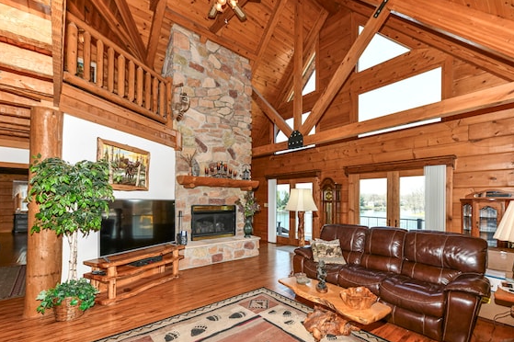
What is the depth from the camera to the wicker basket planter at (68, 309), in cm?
286.1
